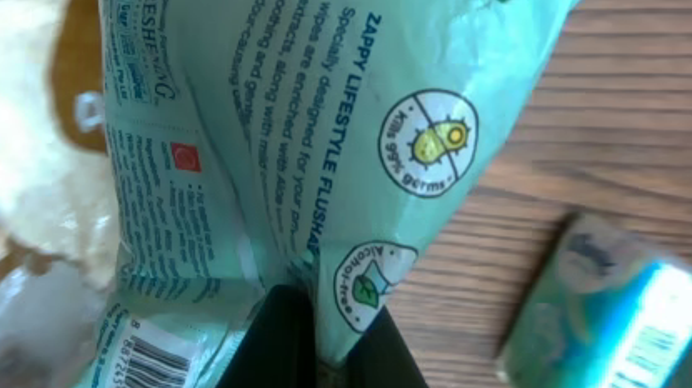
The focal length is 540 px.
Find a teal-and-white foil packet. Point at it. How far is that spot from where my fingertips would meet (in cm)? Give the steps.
Where the fingertips would meet: at (314, 315), depth ≈ 9.5 cm
Teal-and-white foil packet: at (621, 303), depth ≈ 17.0 cm
Ahead = object depth - fingertip depth = 17.0 - 9.5 = 7.5 cm
Right of the fingertips ≈ 9.6 cm
Down from the fingertips ≈ 2.3 cm
Straight-line distance = sqrt(ahead^2 + right^2 + down^2) = sqrt(7.5^2 + 9.6^2 + 2.3^2) = 12.4 cm
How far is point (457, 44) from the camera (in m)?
0.07
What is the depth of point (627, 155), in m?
0.21
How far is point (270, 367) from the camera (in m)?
0.07
